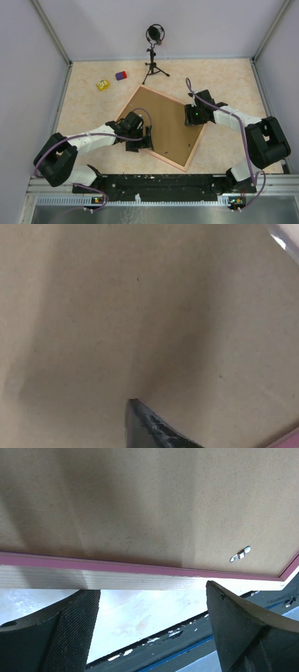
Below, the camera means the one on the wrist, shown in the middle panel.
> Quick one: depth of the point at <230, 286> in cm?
14.9
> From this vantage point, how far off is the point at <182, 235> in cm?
14.4
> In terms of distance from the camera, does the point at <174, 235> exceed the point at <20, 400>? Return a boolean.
False
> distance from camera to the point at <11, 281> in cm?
15.0
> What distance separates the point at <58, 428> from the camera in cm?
17.0
